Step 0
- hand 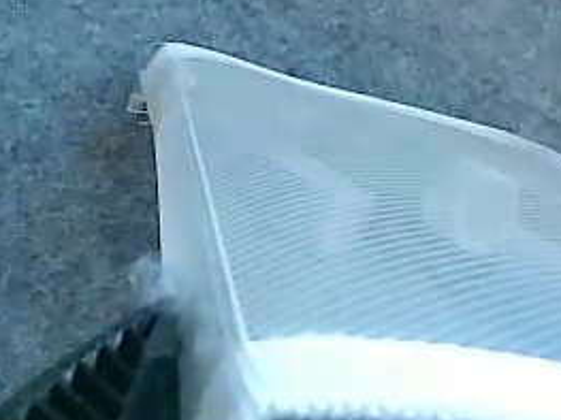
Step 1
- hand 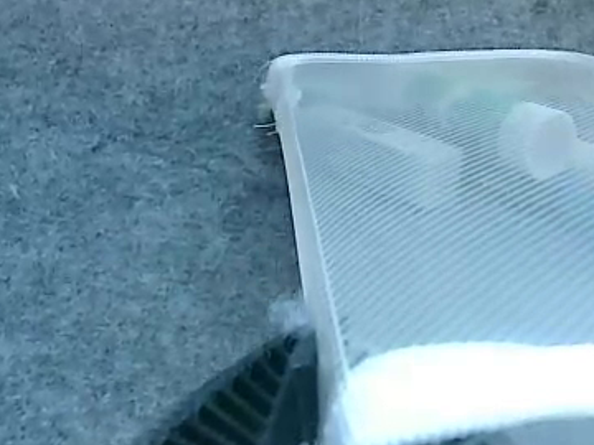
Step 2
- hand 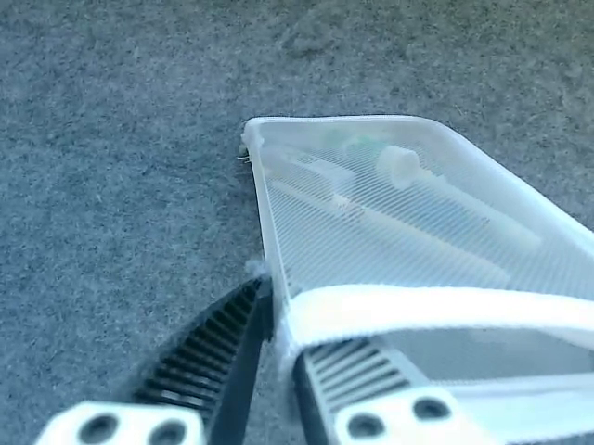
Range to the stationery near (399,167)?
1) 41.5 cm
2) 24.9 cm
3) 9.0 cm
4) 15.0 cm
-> 2) 24.9 cm
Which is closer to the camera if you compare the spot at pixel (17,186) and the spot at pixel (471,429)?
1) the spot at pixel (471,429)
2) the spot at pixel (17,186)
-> 1) the spot at pixel (471,429)
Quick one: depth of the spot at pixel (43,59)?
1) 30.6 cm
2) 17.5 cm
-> 1) 30.6 cm
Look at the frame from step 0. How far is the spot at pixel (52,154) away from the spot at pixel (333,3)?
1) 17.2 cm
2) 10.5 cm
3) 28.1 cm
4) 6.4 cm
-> 2) 10.5 cm
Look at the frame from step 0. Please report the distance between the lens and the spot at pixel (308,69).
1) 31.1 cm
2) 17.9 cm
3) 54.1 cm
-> 1) 31.1 cm
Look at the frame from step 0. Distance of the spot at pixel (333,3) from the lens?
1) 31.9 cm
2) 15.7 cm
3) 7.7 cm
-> 1) 31.9 cm
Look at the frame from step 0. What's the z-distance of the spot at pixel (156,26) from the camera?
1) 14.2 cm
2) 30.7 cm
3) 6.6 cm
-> 2) 30.7 cm
